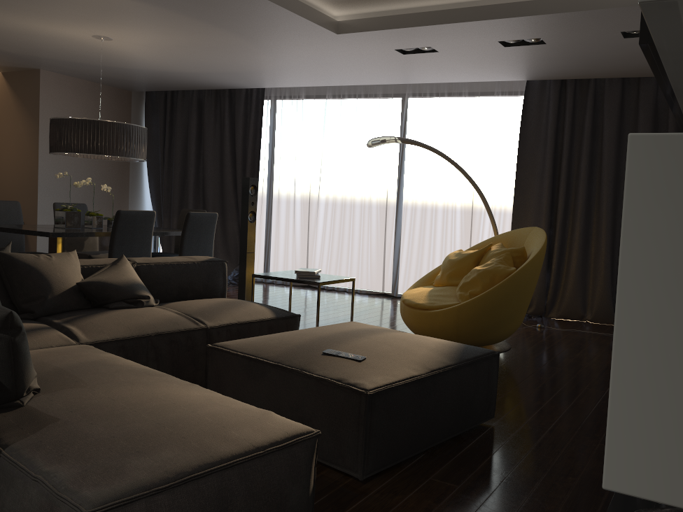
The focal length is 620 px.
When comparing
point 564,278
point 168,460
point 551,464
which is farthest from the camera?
point 564,278

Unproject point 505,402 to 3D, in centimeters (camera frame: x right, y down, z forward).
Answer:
(95, 85, 351)

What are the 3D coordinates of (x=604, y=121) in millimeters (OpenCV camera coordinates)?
(2648, -1362, 5944)

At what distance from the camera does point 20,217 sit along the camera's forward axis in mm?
6358

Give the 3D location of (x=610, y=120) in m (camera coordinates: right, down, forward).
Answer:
(2.69, -1.36, 5.90)

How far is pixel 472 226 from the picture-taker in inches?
278

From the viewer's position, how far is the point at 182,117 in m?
8.73

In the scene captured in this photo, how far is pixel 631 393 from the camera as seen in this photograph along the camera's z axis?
0.22 metres

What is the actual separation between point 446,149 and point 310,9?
2.91 metres

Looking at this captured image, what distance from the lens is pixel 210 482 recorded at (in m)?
1.68

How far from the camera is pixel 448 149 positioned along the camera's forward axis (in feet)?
23.5

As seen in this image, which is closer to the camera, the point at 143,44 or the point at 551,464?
the point at 551,464

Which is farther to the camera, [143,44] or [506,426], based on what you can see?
[143,44]

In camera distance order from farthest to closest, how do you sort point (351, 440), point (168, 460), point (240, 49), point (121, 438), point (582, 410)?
1. point (240, 49)
2. point (582, 410)
3. point (351, 440)
4. point (121, 438)
5. point (168, 460)

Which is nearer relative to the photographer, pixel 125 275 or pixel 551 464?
pixel 551 464

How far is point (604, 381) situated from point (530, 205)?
2.77 m

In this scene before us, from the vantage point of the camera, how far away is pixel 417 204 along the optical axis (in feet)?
24.1

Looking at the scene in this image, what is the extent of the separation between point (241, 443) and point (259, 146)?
6788 millimetres

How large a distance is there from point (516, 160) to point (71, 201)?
5534 millimetres

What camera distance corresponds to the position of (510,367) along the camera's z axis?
170 inches

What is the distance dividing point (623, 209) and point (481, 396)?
2.92 meters

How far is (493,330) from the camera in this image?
4.43 m

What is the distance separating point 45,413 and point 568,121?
18.2 ft
